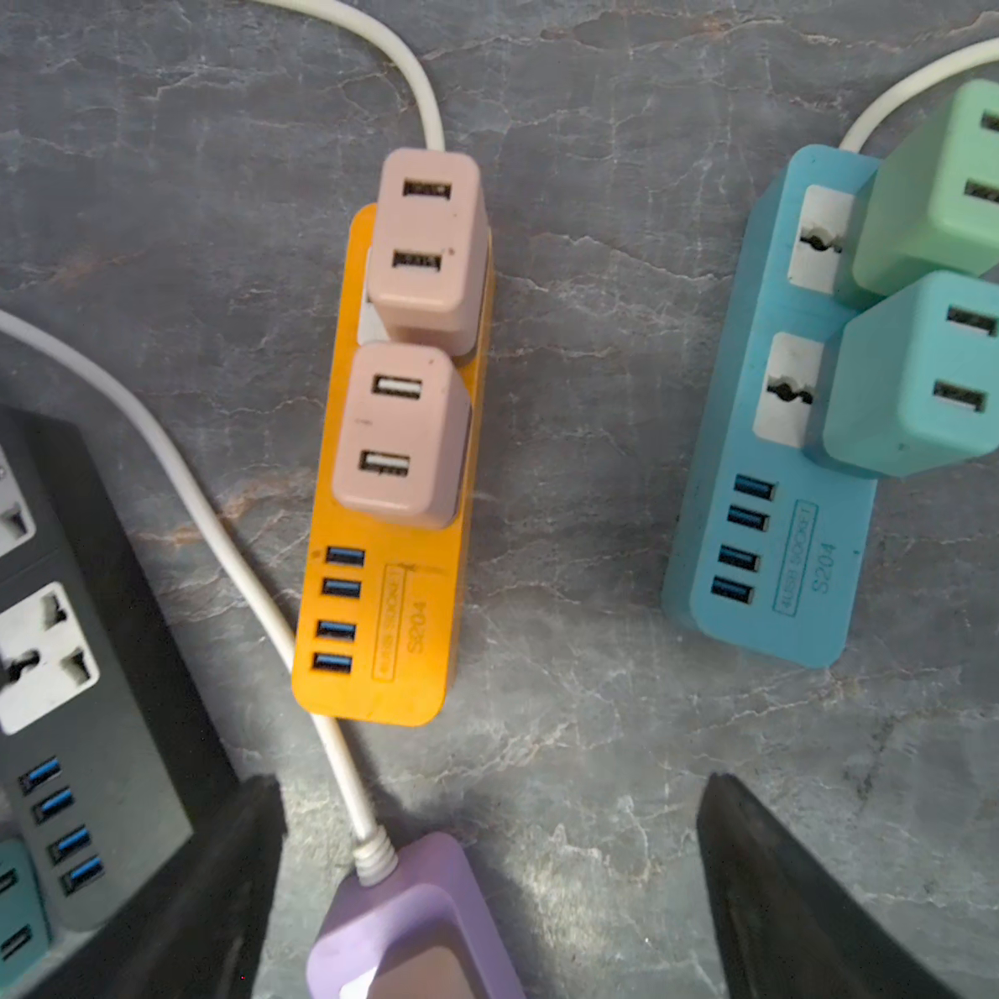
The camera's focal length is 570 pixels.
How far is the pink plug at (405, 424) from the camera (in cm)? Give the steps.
Physical size ≈ 4.1 cm
Edges: (390, 522), (418, 345)
Size in pixels = √((418 − 390)² + (522 − 345)²) = 179 px
Depth = focal length × physical size / size in pixels = 570 × 4.1 / 179 = 13.1 cm
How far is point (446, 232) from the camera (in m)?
0.144
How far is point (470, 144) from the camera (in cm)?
22.8
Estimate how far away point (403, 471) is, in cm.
13.9
